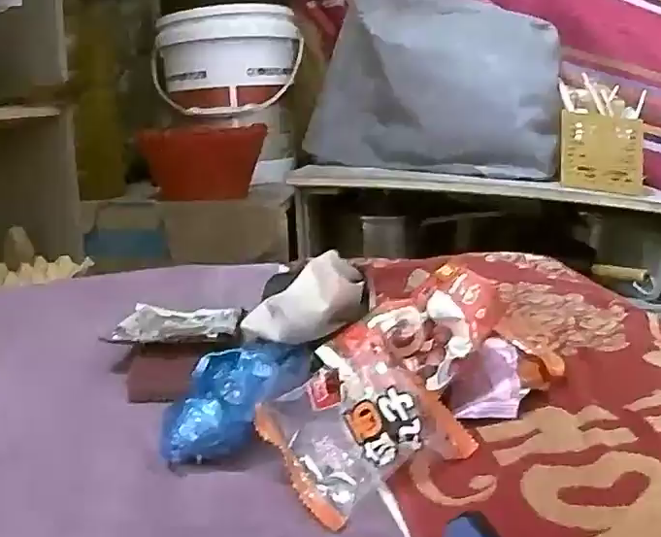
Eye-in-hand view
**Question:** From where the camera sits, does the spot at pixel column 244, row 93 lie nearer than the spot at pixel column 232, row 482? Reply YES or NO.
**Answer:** NO

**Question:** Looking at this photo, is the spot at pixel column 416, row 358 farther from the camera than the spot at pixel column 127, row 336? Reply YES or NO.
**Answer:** NO

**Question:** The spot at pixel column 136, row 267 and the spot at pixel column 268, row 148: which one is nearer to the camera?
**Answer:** That would be the spot at pixel column 136, row 267.

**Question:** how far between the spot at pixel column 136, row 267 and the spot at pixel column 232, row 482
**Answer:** I get 73.4 centimeters.

